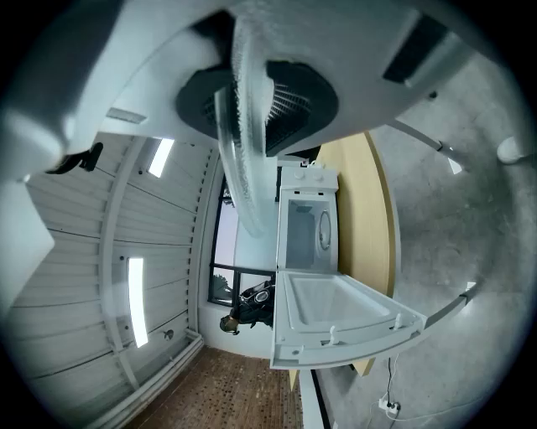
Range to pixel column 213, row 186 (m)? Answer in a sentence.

It's roughly 3.26 m from the lens.

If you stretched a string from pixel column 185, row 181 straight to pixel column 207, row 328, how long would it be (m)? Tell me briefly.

Somewhere around 3.60 m.

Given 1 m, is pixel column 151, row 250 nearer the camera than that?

no

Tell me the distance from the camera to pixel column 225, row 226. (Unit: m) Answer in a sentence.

Its depth is about 3.29 m.

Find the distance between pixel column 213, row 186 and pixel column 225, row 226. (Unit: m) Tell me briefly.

Close to 1.15 m.

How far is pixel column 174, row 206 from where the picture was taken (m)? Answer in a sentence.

It's 2.22 m away.

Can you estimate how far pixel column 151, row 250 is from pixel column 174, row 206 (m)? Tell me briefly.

Straight line: 0.97 m.

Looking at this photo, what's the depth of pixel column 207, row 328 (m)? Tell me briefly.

About 2.37 m from the camera.

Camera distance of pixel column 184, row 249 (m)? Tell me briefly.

Roughly 2.53 m from the viewpoint.

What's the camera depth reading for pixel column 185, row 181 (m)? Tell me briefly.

Somewhere near 2.52 m.

